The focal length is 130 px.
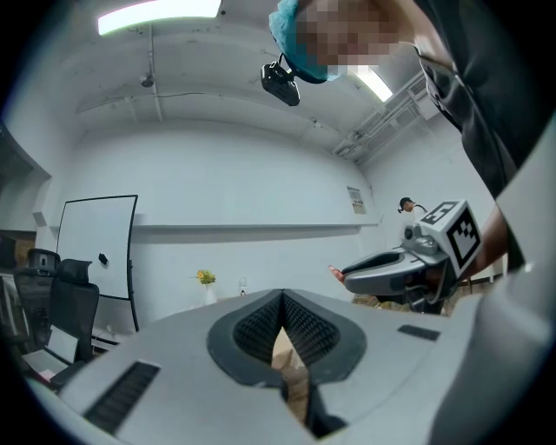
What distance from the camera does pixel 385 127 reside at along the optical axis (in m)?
2.01

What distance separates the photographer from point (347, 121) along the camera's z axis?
1898mm

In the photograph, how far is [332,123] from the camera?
6.464 feet

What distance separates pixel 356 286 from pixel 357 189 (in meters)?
2.89

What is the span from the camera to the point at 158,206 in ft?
3.32

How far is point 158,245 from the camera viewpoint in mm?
1036

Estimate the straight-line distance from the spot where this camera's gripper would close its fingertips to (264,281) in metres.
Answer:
1.40

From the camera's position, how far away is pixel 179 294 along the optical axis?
1.00 meters

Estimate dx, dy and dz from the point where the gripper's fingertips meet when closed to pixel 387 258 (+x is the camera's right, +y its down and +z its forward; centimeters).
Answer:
(15.9, 0.2, 5.6)

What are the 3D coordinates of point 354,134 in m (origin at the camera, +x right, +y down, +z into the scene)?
(1.374, -1.633, 1.948)

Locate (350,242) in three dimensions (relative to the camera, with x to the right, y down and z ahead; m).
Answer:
(1.216, 0.329, 2.065)

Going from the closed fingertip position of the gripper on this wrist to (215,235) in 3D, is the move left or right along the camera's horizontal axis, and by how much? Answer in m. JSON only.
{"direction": "left", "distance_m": 0.678}

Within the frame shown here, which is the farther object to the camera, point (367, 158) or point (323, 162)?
point (367, 158)

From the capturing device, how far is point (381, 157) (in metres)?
2.38

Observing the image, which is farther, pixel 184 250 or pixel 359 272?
pixel 184 250

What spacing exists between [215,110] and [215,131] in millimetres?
335

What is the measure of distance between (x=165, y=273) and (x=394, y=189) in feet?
13.00

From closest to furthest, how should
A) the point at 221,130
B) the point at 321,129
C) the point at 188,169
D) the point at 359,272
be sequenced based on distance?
the point at 359,272 < the point at 188,169 < the point at 221,130 < the point at 321,129

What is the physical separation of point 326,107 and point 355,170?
1629 millimetres

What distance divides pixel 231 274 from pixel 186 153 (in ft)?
4.89

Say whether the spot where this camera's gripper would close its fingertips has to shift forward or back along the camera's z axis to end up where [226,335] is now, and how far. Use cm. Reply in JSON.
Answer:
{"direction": "back", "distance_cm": 6.3}

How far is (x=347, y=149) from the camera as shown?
2.44m

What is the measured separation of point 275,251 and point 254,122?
1957 millimetres

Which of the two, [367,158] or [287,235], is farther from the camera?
[367,158]

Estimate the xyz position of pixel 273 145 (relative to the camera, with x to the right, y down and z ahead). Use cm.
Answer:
(-9.3, -119.2, 184.5)

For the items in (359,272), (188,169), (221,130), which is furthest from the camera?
(221,130)

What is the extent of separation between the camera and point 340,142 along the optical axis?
224.3 cm
